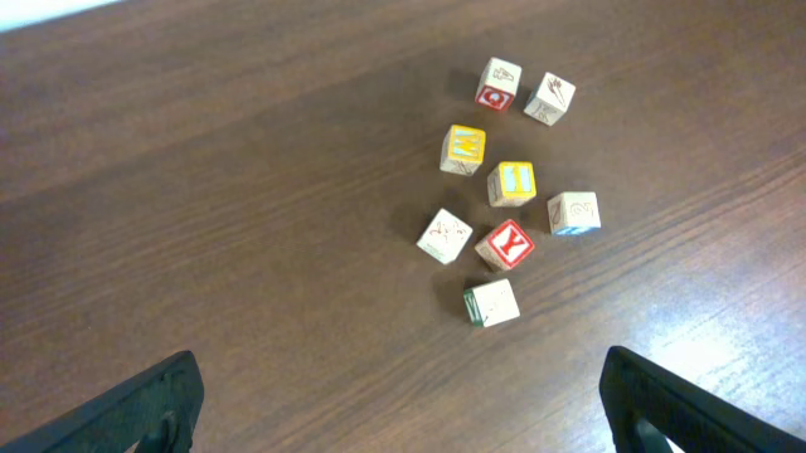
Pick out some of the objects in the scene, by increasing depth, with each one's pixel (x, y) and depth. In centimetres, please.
1. wooden alphabet block: [488, 305]; 31.5 cm
2. wooden alphabet block: [446, 235]; 32.4 cm
3. wooden alphabet block: [504, 248]; 32.9 cm
4. wooden alphabet block: [510, 184]; 34.4 cm
5. wooden alphabet block: [462, 147]; 34.6 cm
6. wooden alphabet block: [571, 213]; 34.6 cm
7. wooden alphabet block: [498, 87]; 36.6 cm
8. wooden alphabet block: [553, 97]; 37.2 cm

